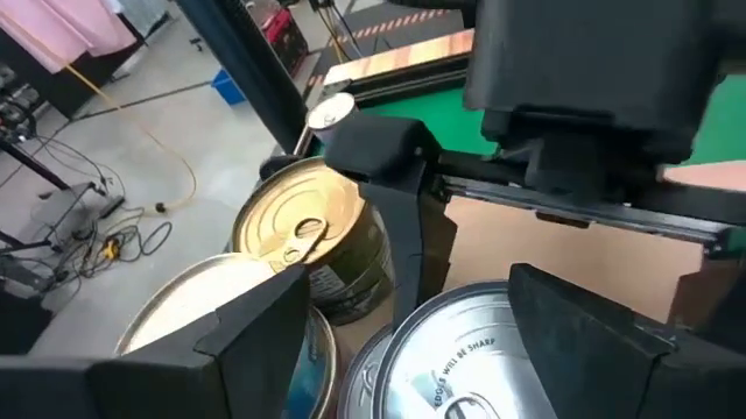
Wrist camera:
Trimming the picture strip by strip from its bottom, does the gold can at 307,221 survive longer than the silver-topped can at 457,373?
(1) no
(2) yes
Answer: 2
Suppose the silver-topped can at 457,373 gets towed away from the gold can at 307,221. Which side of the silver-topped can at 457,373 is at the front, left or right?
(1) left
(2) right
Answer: 2
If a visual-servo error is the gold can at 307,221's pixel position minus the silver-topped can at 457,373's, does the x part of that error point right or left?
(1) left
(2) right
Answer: 1
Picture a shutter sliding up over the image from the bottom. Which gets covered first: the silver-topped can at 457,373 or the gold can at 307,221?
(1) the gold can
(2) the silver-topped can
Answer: 2
